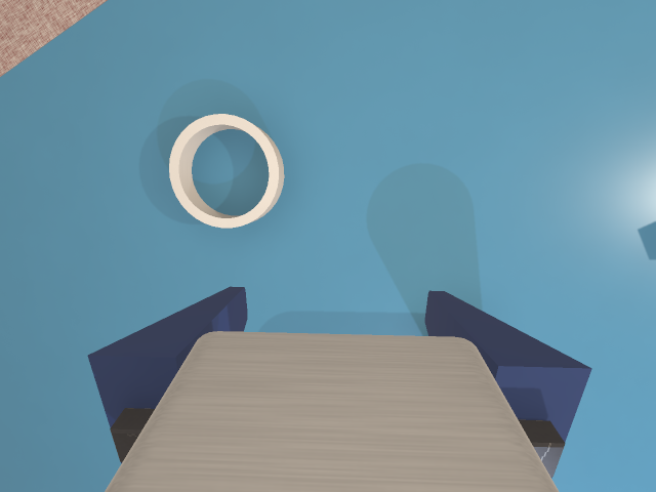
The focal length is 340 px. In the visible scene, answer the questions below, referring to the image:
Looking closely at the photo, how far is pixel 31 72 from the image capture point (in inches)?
11.93

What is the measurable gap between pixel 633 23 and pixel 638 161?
107 millimetres

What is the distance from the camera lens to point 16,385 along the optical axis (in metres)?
0.362

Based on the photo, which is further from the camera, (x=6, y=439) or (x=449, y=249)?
(x=6, y=439)

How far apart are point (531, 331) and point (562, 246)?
0.082 metres

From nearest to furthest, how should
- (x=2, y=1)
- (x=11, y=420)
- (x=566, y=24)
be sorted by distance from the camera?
(x=566, y=24), (x=11, y=420), (x=2, y=1)

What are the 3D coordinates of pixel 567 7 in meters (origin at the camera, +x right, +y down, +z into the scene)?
(0.188, -0.187, 0.270)

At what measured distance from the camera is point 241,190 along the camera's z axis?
0.311m

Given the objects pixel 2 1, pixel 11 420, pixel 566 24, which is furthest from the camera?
pixel 2 1

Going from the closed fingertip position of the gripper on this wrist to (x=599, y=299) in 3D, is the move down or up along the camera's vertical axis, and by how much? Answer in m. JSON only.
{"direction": "down", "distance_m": 0.028}

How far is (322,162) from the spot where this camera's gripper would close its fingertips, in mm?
206

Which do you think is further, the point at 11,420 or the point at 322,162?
the point at 11,420

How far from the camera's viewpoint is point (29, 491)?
0.386m

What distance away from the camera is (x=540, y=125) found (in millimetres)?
287

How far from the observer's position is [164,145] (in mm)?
308

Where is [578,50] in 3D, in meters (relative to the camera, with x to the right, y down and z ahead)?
(0.200, -0.156, 0.275)

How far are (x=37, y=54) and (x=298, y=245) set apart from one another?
0.281 m

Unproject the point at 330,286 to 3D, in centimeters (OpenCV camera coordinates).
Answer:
(0.2, 3.8, 32.2)

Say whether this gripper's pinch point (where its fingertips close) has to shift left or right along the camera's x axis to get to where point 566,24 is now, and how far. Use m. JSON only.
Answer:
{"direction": "right", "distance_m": 0.186}

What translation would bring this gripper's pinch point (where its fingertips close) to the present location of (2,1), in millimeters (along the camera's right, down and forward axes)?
(-1039, -799, 979)

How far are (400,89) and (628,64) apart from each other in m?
0.181

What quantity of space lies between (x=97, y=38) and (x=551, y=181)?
40.7 centimetres

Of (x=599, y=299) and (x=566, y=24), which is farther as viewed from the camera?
(x=599, y=299)

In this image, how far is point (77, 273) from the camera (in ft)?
1.099

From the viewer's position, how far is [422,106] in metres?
0.289

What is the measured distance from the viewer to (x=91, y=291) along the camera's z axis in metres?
0.338

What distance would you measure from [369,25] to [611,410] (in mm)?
414
